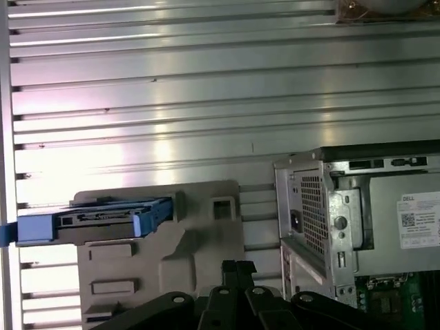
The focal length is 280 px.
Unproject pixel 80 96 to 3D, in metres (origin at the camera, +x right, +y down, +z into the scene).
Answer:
(-0.192, -0.095, 0.375)

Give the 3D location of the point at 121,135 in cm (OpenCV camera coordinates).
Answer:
(-13.5, -4.1, 37.3)

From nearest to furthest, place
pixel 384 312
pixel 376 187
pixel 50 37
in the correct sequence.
pixel 376 187 → pixel 384 312 → pixel 50 37

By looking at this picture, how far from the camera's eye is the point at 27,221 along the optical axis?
20.6 cm

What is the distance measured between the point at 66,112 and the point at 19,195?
129 mm

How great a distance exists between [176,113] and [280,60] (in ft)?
0.533

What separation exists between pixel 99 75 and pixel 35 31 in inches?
4.30

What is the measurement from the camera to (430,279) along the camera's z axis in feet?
1.143

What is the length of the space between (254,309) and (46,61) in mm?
424

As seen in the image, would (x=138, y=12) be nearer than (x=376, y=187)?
No

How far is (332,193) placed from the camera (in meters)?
0.201

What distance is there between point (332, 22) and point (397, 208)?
29.5cm

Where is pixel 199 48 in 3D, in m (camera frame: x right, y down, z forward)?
(-0.028, -0.162, 0.382)

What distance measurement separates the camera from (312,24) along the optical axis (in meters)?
0.388

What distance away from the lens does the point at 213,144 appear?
0.375 meters

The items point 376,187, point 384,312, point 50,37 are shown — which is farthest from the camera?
point 50,37

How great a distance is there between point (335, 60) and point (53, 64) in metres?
0.394

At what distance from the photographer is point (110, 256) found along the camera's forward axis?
0.347 m

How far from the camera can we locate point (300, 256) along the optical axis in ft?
0.909

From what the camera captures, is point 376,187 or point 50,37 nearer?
point 376,187

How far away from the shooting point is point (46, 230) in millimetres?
206

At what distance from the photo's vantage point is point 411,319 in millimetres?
349
